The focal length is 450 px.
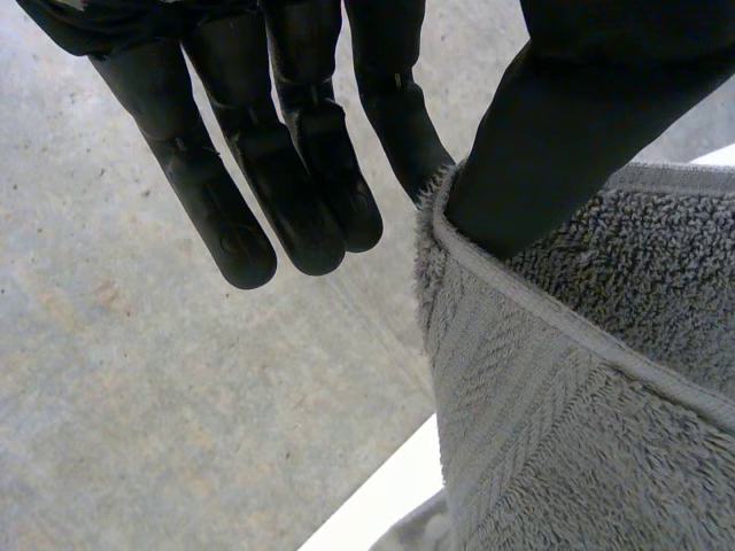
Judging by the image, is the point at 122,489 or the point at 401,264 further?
the point at 401,264

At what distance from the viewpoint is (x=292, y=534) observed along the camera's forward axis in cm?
58.7

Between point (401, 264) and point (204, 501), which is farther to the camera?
point (401, 264)

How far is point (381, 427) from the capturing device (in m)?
0.638

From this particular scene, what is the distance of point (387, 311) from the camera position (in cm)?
66.3

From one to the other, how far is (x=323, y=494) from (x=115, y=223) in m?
0.451

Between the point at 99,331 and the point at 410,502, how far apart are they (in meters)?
0.428

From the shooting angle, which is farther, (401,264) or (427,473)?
(401,264)

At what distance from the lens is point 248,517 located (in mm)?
576

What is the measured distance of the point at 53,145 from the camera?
0.573 meters

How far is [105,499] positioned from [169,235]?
33.3 centimetres

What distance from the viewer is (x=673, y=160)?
0.857 meters

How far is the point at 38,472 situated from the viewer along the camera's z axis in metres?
0.523

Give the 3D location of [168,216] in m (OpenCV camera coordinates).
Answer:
(-0.267, -0.084, 0.599)

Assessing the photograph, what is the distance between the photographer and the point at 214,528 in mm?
564

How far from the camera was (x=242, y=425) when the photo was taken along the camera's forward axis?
58.9 centimetres

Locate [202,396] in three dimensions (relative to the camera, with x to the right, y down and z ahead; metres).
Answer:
(-0.215, 0.152, 0.581)

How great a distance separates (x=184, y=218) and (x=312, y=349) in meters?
0.248

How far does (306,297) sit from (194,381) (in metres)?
0.181

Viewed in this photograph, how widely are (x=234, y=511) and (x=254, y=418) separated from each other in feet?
0.385

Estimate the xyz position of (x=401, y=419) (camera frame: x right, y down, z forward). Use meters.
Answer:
(0.047, 0.202, 0.647)
